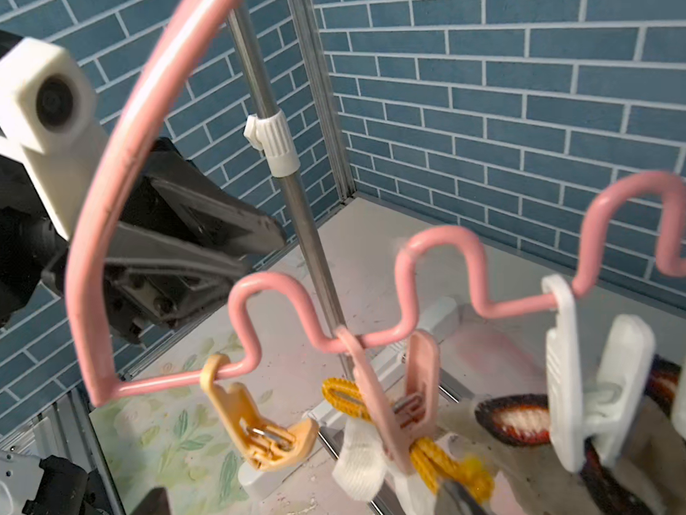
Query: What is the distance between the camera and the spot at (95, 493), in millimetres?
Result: 560
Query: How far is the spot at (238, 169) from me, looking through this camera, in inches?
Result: 32.4
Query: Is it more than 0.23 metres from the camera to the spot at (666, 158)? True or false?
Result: True
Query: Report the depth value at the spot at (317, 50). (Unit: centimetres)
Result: 84.5
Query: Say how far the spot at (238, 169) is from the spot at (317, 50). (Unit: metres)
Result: 0.277
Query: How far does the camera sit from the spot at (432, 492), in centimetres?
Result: 21.0
